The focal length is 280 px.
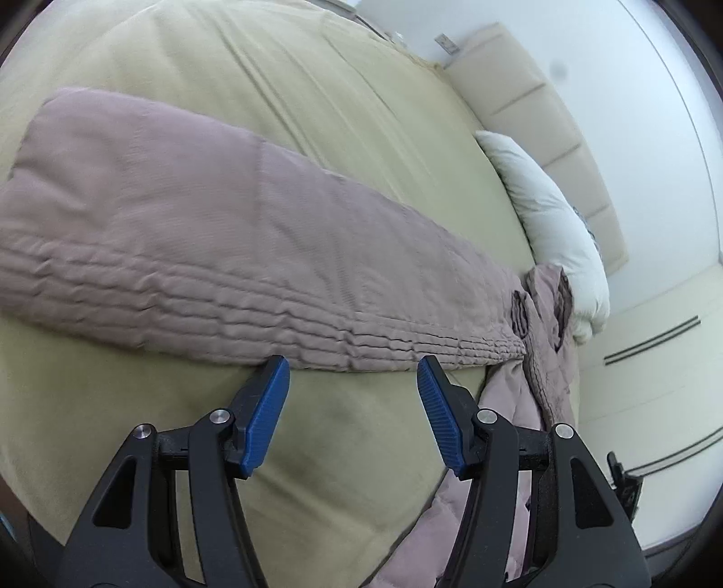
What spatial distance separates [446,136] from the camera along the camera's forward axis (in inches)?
25.77

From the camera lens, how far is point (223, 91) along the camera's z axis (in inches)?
7.48

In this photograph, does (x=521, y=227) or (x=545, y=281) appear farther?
(x=521, y=227)

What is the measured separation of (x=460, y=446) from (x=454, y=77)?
79.93 inches

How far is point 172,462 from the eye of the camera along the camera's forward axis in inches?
2.22

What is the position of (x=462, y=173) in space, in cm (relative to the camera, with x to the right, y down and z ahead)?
(26.5, -29.0, 60.2)

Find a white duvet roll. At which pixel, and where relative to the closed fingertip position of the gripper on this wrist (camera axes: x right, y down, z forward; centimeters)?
(556, 226), offset (72.9, -27.2, 66.7)

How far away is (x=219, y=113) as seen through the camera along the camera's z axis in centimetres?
18.2

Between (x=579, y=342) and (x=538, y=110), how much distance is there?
1.42m

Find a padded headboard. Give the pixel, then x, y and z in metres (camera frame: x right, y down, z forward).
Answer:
(542, 113), at (1.194, -1.126, 1.195)

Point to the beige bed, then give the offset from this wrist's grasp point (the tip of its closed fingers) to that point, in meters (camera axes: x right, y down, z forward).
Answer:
(316, 91), offset (-0.047, -0.297, 0.166)

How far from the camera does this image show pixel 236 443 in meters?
0.07

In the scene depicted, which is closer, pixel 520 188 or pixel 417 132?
pixel 417 132

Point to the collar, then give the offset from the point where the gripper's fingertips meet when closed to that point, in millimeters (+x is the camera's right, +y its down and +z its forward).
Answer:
(542, 299), offset (394, -22, 358)

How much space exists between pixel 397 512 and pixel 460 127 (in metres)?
1.16

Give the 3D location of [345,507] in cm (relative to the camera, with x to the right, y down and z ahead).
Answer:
(-0.5, 13.5, 14.0)

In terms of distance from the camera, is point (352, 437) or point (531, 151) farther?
point (531, 151)

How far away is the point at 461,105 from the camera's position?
122.8 centimetres

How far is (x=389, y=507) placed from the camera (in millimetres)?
159

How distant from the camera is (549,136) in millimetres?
1251

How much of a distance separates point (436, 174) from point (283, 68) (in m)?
0.32
